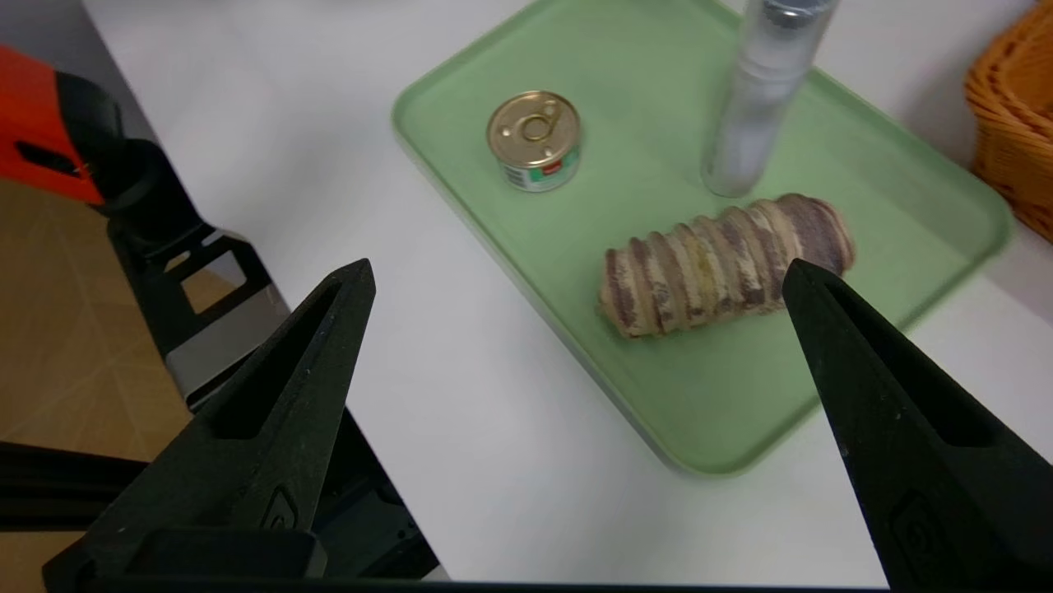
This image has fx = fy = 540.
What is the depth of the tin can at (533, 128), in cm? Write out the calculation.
Actual span: about 7.2 cm
Endpoints: (533, 91), (533, 191)
Span in the image = 191 - 91 = 100 px
Distance from the camera = focal length * actual span / span in the image = 540 * 7.2 / 100 = 38.9 cm
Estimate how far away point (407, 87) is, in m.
0.440
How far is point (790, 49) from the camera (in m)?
0.252
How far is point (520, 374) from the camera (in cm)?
35.0
